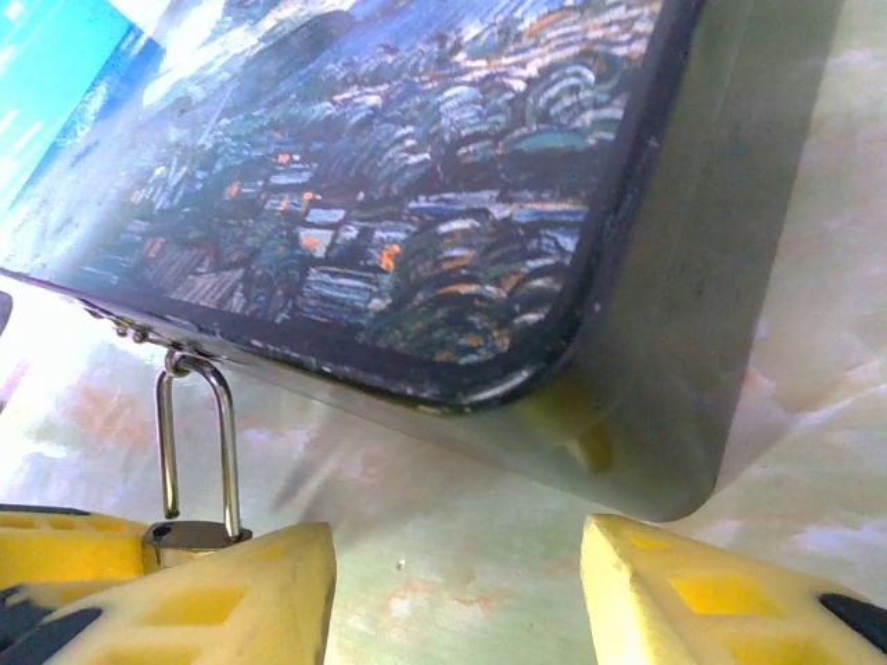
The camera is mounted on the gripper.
Input: Relative to the hand, does the brass padlock near (171, 541) fall on the left or right?
Output: Left
Input: How much more forward travel do the fingers need to be level with the brass padlock near (171, 541)?
Output: 4.9 cm
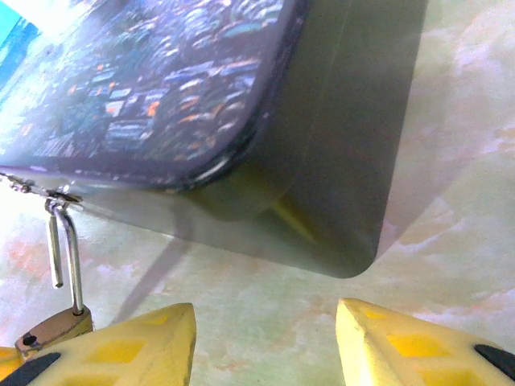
Input: Relative to the hand, does the brass padlock near (72, 322) fall on the left or right?
Output: Left
Input: How much more forward travel do the fingers need to be level with the brass padlock near (72, 322)?
Output: 3.7 cm
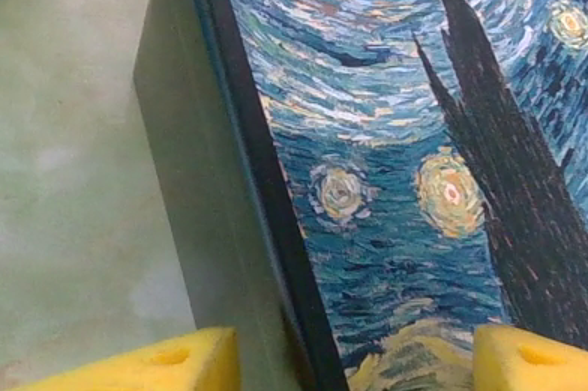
Input: Relative to the hand, does the starry-night tin near (519, 77) fall on the left or right?
Output: Right
Input: How much more forward travel do the fingers need to be level with the starry-night tin near (519, 77)?
Output: 4.4 cm
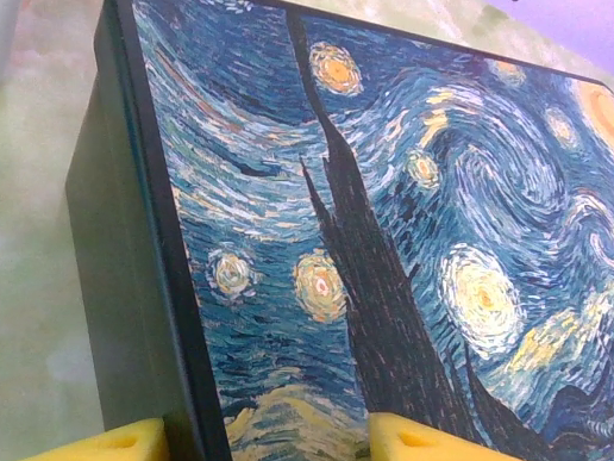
Input: Relative to the hand, does the starry-night tin near (338, 218) fall on the left or right?
Output: Right
Input: How much more forward travel do the fingers need to be level with the starry-night tin near (338, 218)?
Output: 3.4 cm
